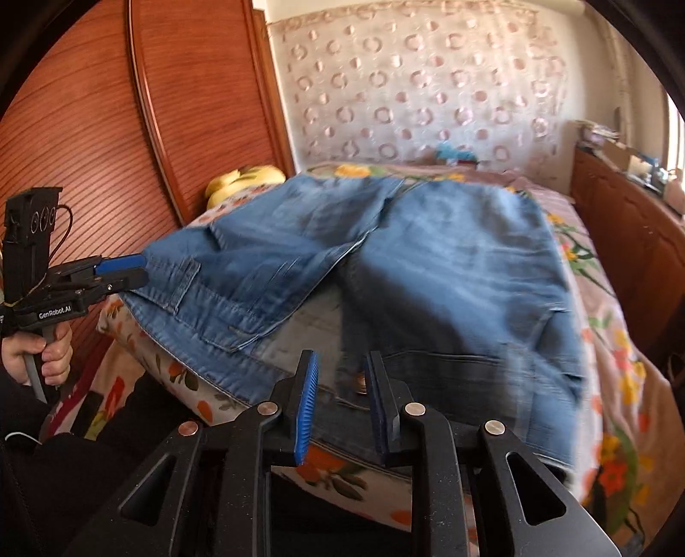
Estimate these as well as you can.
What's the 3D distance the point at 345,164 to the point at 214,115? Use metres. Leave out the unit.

0.772

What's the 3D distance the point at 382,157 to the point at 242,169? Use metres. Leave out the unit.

1.350

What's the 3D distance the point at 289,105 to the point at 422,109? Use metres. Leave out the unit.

1.149

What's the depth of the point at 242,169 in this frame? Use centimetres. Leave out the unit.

103.7

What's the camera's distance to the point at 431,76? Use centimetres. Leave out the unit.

138.4

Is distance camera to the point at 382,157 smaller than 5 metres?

yep

